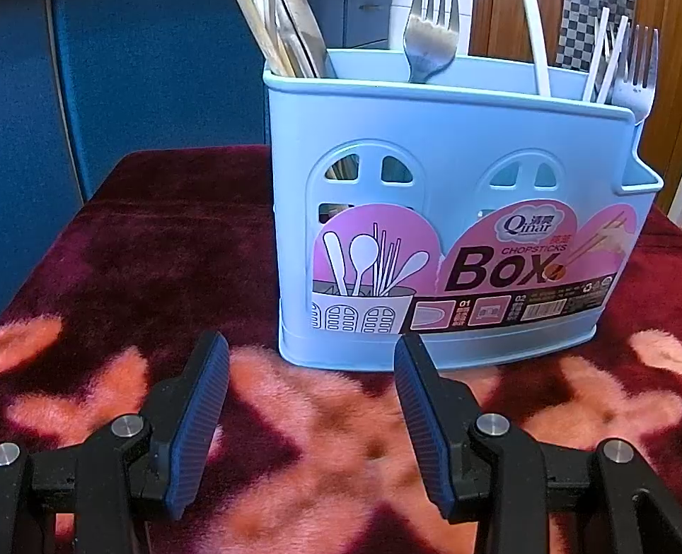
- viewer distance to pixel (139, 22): 50 cm
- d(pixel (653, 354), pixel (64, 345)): 34 cm
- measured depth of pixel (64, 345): 20 cm
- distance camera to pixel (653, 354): 22 cm
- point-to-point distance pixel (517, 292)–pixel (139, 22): 62 cm
